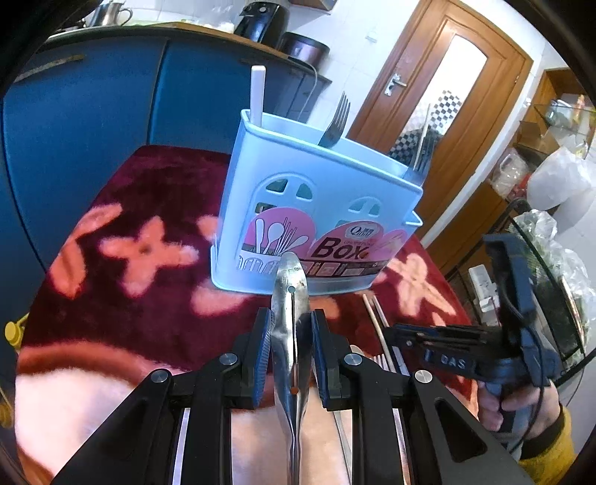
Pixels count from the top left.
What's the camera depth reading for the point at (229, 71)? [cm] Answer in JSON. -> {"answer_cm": 52.3}
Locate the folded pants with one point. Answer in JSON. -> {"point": null}
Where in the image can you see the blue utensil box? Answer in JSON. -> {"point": [313, 208]}
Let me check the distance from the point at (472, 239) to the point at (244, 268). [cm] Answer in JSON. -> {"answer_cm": 130.8}
